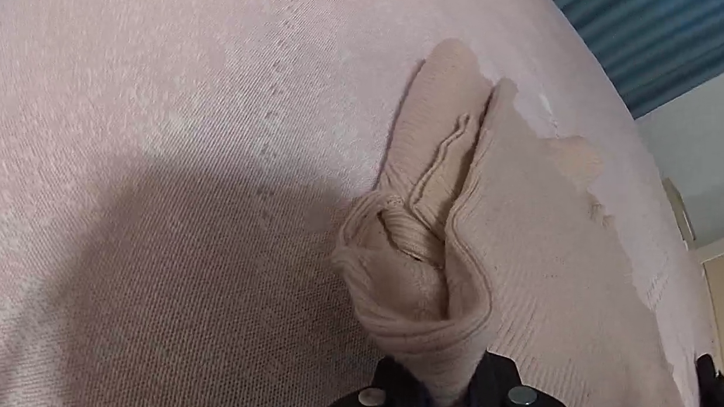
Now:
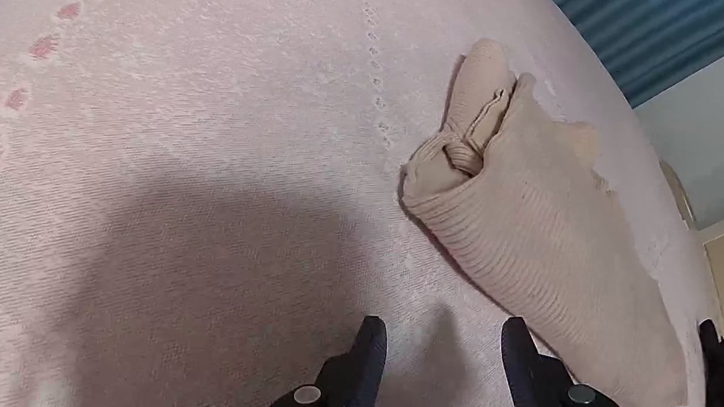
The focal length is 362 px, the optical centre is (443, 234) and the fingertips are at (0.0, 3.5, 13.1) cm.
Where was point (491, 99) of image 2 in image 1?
[451, 132]
